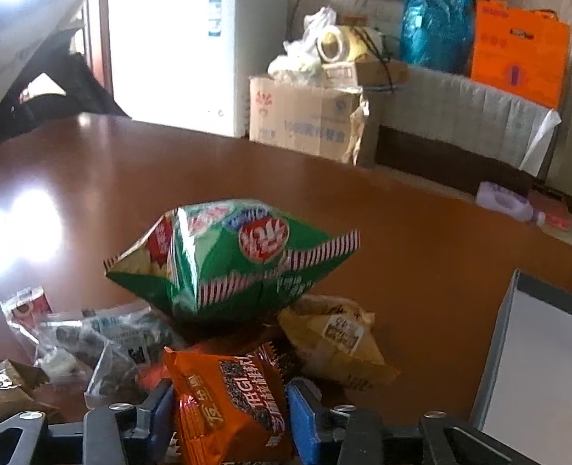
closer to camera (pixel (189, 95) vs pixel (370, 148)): pixel (370, 148)
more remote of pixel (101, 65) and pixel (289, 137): pixel (101, 65)
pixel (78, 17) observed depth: 4 feet
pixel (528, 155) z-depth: 5 feet
